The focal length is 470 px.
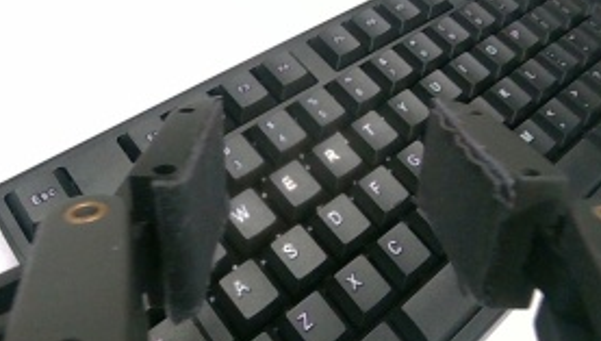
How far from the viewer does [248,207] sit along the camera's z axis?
0.483ft

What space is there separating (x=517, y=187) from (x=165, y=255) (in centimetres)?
6.0

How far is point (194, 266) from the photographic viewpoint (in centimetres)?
8.5

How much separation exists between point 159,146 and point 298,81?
96 millimetres

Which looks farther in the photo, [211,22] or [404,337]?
[211,22]

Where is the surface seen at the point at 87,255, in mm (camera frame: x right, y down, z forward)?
(-31, 12, 67)

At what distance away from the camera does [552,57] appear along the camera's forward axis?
0.679ft

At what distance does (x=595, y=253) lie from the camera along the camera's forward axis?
6.6 cm

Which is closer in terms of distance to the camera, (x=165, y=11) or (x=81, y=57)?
(x=81, y=57)

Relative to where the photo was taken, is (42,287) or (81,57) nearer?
(42,287)

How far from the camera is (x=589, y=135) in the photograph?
18.9 centimetres

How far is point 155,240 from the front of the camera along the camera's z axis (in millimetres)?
82

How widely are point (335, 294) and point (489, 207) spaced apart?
0.070 meters

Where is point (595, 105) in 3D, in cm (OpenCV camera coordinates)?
(12.2, -2.7, 19.6)

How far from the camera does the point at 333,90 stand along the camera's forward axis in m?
0.182

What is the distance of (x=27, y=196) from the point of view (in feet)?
0.454

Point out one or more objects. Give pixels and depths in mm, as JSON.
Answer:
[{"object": "letter keys", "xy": [333, 153], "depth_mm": 163}]

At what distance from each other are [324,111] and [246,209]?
0.049 metres
